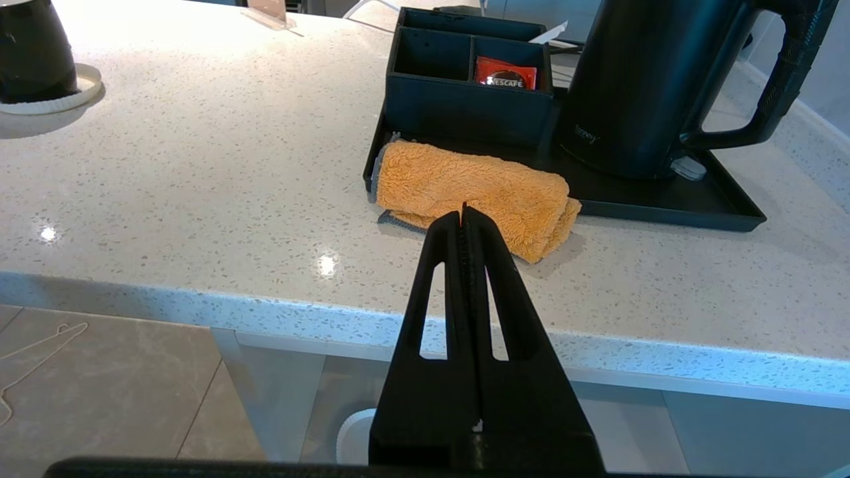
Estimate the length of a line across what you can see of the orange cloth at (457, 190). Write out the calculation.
Actual span ≈ 15.4 cm
Endpoints: (379, 166), (572, 227)
Span in pixels = √((572 - 379)² + (227 - 166)²) = 202 px
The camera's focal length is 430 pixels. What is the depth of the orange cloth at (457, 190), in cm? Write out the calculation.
Depth = focal length × actual span / span in pixels = 430 × 15.4 / 202 = 32.8 cm
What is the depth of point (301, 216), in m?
0.339
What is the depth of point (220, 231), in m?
0.321
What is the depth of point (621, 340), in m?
0.288
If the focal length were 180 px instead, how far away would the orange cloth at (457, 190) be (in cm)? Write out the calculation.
Depth = focal length × actual span / span in pixels = 180 × 15.4 / 202 = 13.7 cm
